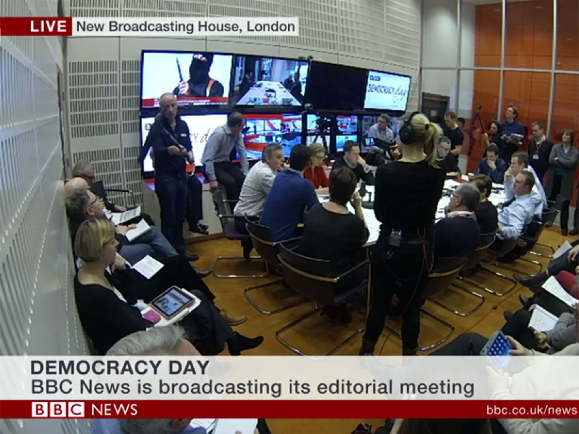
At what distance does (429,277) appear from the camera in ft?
11.2

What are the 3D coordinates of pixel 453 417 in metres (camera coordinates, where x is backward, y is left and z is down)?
(-1.86, -0.66, 0.81)

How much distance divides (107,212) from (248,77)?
2919 millimetres

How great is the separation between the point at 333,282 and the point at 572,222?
227 inches

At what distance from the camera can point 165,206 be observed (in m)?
5.20

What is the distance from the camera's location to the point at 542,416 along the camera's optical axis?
6.02 feet

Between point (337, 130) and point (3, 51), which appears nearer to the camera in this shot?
point (3, 51)

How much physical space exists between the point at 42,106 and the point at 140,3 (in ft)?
13.7

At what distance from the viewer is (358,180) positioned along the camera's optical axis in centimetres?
574

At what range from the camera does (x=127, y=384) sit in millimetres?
1534

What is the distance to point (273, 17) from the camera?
21.1ft

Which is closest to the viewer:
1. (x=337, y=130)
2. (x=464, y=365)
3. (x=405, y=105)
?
(x=464, y=365)

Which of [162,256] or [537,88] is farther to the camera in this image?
[537,88]

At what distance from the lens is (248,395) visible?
220 cm

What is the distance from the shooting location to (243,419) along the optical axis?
6.47ft

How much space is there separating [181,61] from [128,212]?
209cm

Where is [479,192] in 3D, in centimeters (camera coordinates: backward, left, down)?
(-410, -169, -22)

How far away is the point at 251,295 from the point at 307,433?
6.44 ft

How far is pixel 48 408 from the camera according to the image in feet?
3.17

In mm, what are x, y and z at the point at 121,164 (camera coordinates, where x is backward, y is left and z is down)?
(-5422, 1975, -613)

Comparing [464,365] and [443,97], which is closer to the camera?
[464,365]

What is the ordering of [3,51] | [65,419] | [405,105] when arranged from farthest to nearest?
[405,105]
[65,419]
[3,51]

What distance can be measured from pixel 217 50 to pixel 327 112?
2.05m
